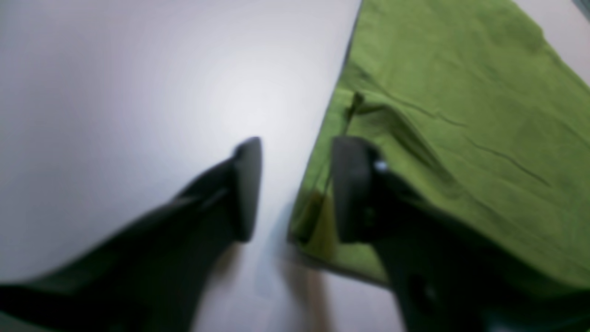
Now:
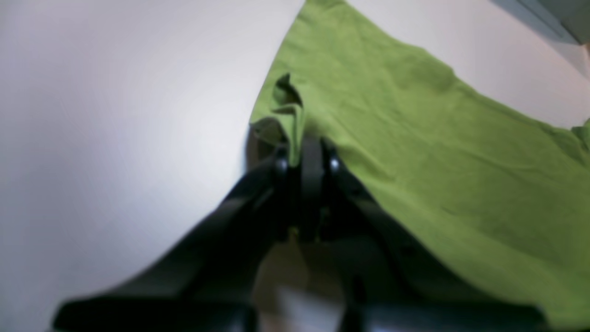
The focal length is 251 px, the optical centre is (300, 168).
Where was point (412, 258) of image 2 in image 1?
on the gripper
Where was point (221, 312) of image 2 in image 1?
on the gripper
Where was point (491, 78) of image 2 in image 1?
[573, 40]
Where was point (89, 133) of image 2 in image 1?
[151, 27]
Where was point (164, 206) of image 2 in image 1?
[227, 116]
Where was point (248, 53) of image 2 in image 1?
out of view
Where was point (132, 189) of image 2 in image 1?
[194, 92]
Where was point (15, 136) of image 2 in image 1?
[73, 19]
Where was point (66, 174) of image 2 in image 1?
[126, 66]
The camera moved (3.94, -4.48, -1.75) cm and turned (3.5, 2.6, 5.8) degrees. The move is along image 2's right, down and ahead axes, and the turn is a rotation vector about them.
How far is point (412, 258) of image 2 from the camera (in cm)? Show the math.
In image 1: it moves with the camera, so can't triangulate
Estimated depth ≈ 6.1 cm
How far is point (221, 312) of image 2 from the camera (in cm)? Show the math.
In image 1: it moves with the camera, so can't triangulate
Estimated depth ≈ 3.9 cm
